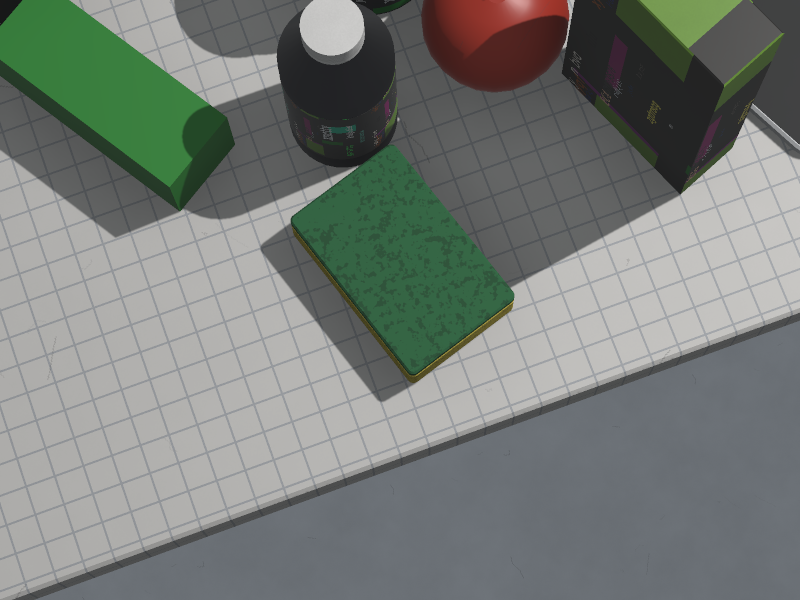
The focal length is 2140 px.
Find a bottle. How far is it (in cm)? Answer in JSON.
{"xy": [339, 82], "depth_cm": 101.8}
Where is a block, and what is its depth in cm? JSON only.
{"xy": [113, 97], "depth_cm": 108.5}
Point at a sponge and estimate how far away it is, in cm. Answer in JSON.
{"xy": [402, 263], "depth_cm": 108.3}
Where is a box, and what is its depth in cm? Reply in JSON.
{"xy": [672, 74], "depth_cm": 99.1}
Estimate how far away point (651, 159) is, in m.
1.112
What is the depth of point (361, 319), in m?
1.097
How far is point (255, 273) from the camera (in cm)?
111.0
